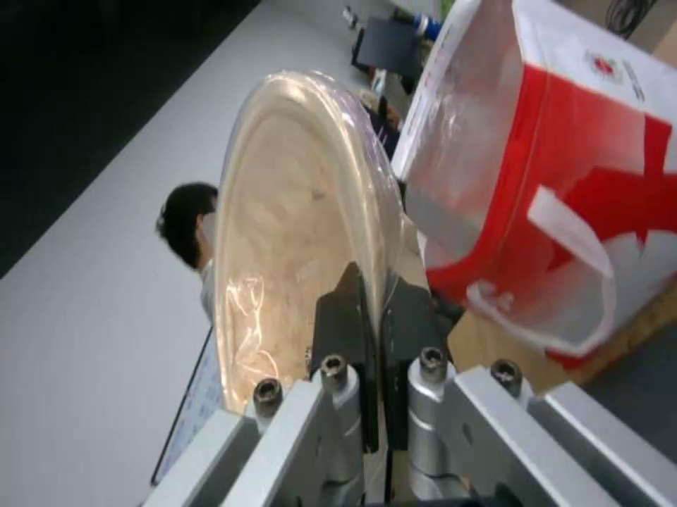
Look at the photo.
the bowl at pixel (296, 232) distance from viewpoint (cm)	19
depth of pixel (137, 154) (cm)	374
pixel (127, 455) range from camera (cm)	247
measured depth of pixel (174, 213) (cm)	118
